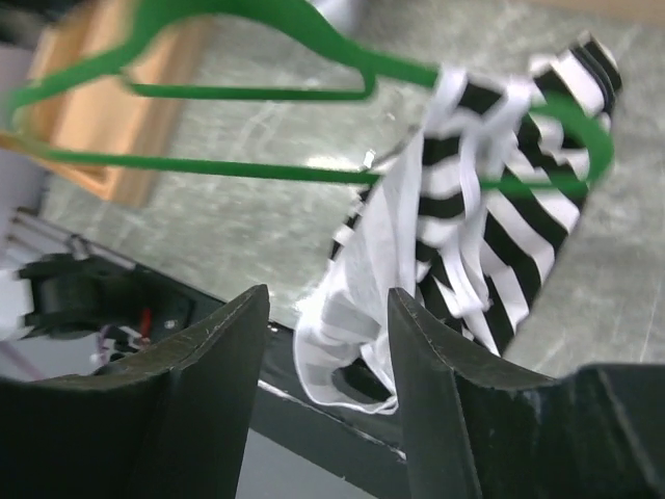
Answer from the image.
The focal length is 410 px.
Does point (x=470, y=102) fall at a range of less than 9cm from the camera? No
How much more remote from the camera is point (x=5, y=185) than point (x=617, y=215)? 27.9cm
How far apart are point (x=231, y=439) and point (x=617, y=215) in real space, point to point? 37.7cm
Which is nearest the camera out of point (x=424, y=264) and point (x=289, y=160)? Point (x=424, y=264)
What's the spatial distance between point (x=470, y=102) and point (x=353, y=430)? 34.3cm
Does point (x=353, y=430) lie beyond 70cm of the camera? No
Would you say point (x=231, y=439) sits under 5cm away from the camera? No
